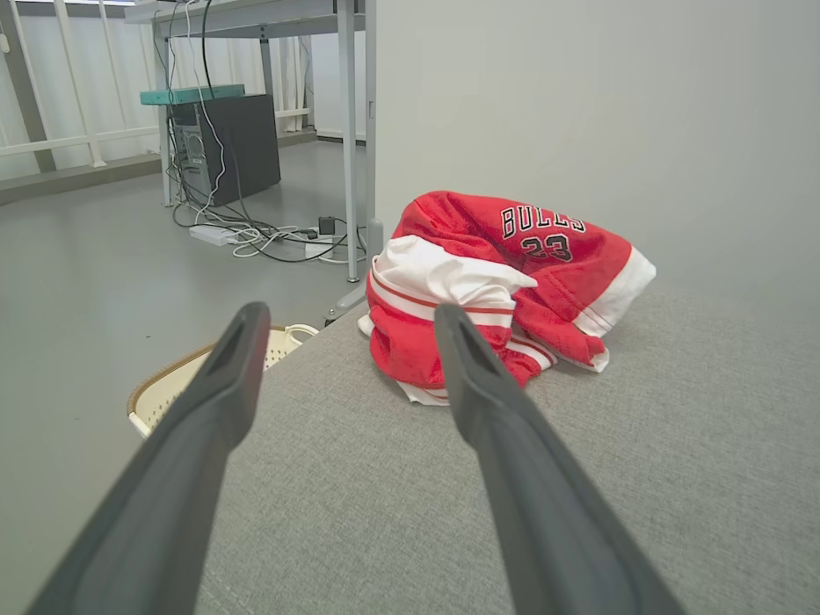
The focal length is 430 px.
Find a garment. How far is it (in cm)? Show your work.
Pixel: (543, 275)
Edges: (369, 274), (600, 338)
Size in pixels = sqrt((600 - 369)^2 + (338 - 274)^2) = 240 px
Actual size: about 18.6 cm
Depth = focal length * actual size / size in pixels = 430 * 18.6 / 240 = 33.3 cm
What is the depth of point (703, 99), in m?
0.60
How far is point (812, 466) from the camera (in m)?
0.23
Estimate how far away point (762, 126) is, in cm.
57.6
